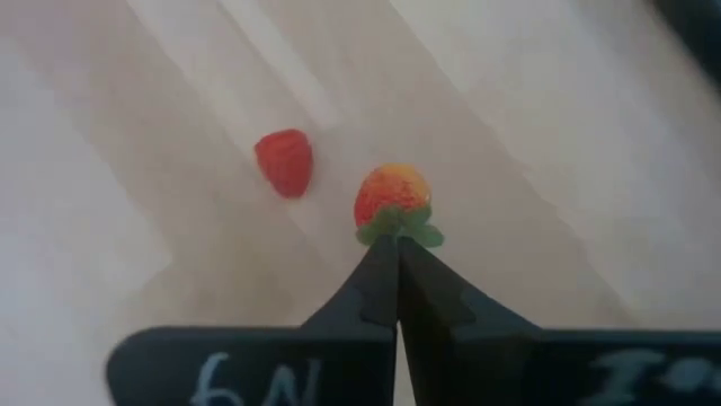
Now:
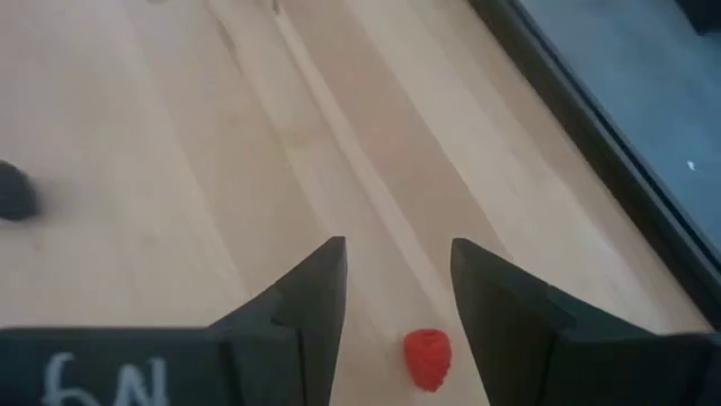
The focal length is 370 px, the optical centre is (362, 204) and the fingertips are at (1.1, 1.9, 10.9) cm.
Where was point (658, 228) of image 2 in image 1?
out of view
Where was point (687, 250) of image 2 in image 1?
out of view
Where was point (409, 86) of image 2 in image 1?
out of view
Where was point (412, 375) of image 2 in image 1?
[270, 180]
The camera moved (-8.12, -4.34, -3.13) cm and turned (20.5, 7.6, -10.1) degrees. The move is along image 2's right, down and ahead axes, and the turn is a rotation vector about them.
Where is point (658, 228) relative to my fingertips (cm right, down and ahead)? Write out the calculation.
In image 1: out of view, so can't triangulate
Estimated depth ≈ 24.3 cm
Right of the camera ≈ 19.8 cm
Down from the camera ≈ 1.6 cm
Offset = (right, down, depth) - fingertips = (19.8, 1.6, 24.3) - (1.1, 1.9, 10.9) = (18.7, -0.3, 13.4) cm
Between the fingers? no
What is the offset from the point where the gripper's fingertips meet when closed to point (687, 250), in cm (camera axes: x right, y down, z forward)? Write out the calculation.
In image 1: out of view, so can't triangulate
Estimated depth ≈ 23.7 cm
Right of the camera ≈ 21.2 cm
Down from the camera ≈ 3.0 cm
Offset = (right, down, depth) - fingertips = (21.2, 3.0, 23.7) - (1.1, 1.9, 10.9) = (20.1, 1.1, 12.8) cm
Between the fingers? no
